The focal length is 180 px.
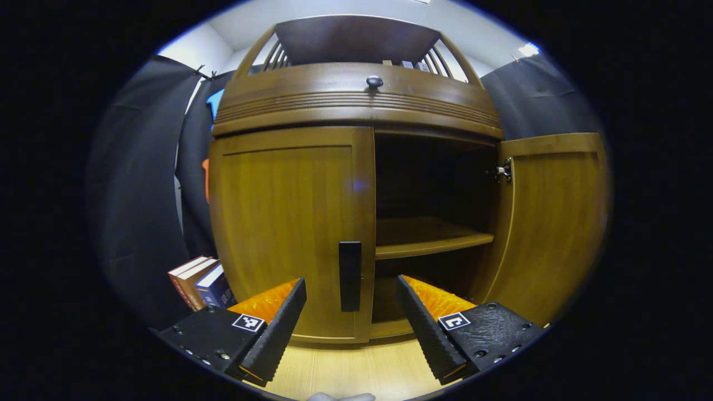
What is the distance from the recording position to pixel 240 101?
207mm

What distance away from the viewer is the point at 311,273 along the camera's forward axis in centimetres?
25.4

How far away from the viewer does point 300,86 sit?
214 millimetres

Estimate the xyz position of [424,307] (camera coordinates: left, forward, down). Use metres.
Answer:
(-0.044, 0.086, 0.073)

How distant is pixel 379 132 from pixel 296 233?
0.679 ft

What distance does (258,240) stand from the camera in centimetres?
24.2

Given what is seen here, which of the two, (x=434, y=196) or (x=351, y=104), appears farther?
(x=434, y=196)

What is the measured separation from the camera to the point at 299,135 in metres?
0.226

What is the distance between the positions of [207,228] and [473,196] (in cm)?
103.6

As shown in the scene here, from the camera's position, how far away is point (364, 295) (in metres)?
0.261

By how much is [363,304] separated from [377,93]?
392 millimetres

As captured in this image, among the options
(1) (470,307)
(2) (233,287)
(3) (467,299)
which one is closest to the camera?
(1) (470,307)

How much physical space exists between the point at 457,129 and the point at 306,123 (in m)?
0.239

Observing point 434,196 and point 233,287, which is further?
point 434,196

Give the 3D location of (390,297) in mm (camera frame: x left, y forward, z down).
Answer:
(-113, 472, 328)

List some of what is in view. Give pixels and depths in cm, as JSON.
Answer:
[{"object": "wooden shoe cabinet", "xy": [356, 106], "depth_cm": 22.1}, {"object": "dark vertical handle", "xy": [350, 275], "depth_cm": 22.5}, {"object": "shelf", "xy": [429, 236], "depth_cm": 32.2}, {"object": "round knob", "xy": [374, 82], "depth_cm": 20.6}]

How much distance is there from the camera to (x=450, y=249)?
266mm

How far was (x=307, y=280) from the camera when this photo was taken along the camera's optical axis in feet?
0.838
